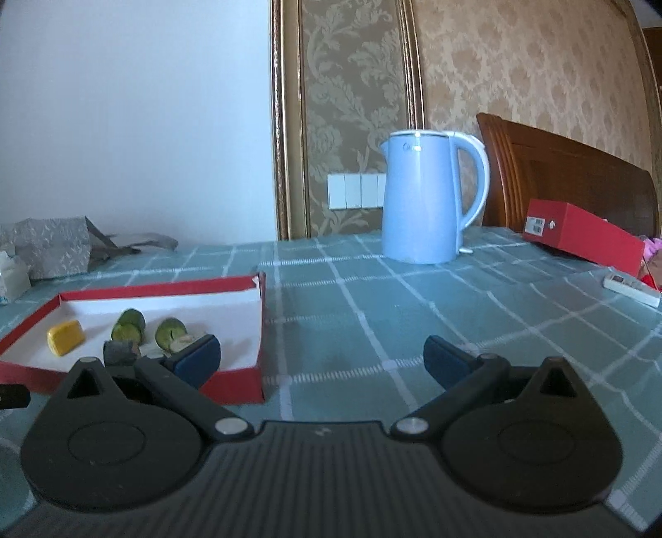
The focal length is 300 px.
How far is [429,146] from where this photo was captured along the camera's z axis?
1.547 feet

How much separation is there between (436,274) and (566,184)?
0.89 m

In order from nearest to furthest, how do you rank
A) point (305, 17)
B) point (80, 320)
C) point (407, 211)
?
point (80, 320) → point (407, 211) → point (305, 17)

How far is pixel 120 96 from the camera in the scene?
658 millimetres

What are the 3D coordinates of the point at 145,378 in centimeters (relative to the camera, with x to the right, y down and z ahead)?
(-4.9, 3.2, 7.1)

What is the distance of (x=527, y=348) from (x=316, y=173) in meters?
0.62

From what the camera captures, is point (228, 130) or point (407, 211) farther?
point (228, 130)

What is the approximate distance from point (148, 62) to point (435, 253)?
90.6 centimetres

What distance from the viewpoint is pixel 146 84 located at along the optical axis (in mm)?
667

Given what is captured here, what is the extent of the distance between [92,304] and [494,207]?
991 mm

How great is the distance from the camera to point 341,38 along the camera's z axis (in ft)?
2.16

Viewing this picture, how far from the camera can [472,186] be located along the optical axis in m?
0.85

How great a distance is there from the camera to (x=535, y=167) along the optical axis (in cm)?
81.9

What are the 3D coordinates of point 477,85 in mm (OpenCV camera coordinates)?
(517, -583, 803)

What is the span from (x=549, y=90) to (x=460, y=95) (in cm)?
52.3

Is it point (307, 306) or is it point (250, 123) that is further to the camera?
point (250, 123)

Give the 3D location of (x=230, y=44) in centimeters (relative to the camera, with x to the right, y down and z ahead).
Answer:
(-25.7, -61.4, 68.4)

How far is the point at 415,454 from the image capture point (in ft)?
0.15

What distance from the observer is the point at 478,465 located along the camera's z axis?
4.1cm

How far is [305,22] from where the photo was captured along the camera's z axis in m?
0.63

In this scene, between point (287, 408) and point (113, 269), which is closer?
point (287, 408)

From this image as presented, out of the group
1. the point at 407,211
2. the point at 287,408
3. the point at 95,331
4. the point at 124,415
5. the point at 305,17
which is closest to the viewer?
the point at 124,415

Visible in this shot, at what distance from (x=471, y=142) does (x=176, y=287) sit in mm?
503
